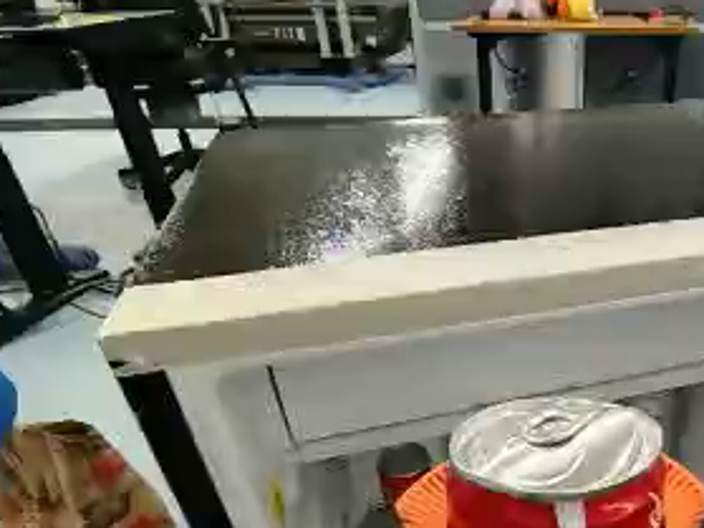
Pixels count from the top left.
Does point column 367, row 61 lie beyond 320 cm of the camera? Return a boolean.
True

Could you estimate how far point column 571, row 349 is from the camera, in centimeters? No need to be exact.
41

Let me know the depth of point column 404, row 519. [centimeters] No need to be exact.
16

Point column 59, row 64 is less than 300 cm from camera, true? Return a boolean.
True

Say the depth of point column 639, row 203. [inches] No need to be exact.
15

